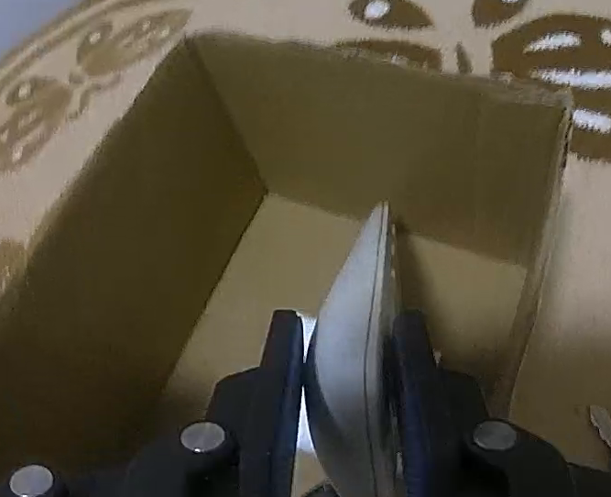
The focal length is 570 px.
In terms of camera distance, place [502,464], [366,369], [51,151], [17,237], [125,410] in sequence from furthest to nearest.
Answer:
[51,151], [17,237], [125,410], [366,369], [502,464]

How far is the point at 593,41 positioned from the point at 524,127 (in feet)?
0.58

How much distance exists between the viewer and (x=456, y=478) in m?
0.07

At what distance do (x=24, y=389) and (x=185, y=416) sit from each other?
0.273 ft

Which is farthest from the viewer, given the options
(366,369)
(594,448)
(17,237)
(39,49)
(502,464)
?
(39,49)

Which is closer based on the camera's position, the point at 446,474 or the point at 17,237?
the point at 446,474

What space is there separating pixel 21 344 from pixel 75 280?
0.03 metres

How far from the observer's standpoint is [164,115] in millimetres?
198

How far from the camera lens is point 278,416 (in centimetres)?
8.9

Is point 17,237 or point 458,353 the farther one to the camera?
point 17,237

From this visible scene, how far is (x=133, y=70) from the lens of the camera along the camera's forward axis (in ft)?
1.23

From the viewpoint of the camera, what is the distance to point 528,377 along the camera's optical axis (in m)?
0.21

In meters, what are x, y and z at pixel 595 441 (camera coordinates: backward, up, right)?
(-0.194, -0.080, 0.112)

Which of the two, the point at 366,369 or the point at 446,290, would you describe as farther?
the point at 446,290

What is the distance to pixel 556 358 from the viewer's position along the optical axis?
21.3cm

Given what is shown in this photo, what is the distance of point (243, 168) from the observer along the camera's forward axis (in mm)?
255

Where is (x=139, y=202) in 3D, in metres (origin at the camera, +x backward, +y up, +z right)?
(-0.201, 0.016, -0.061)

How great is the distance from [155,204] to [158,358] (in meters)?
0.07

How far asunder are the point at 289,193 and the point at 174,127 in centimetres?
8.4

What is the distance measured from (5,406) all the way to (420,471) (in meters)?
0.15

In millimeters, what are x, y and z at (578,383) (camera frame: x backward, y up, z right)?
(-206, -57, 109)

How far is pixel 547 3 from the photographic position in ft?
1.01

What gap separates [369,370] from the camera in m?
0.11
